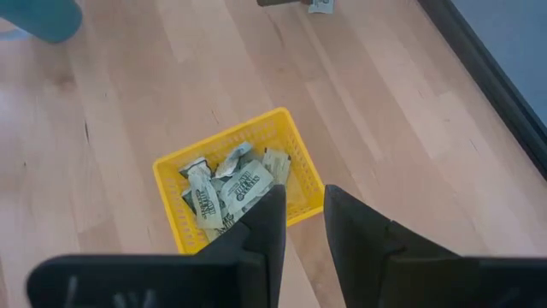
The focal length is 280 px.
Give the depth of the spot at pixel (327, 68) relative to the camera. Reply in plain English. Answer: About 36.0 centimeters from the camera.
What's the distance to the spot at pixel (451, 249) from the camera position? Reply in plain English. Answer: About 29.9 centimeters from the camera.
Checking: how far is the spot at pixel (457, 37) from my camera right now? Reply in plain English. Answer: 34.6 centimeters, roughly.
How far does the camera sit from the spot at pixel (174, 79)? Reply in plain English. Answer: It's about 37.1 centimeters away.
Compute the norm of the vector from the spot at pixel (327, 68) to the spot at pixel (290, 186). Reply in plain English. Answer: Somewhere around 16.2 centimeters.
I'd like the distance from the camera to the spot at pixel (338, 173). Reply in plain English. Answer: The spot at pixel (338, 173) sits about 32.7 centimeters away.
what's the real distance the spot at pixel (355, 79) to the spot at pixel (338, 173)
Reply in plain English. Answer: Estimated: 12.5 centimeters.
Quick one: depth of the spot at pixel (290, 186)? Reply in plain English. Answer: The spot at pixel (290, 186) sits about 32.4 centimeters away.
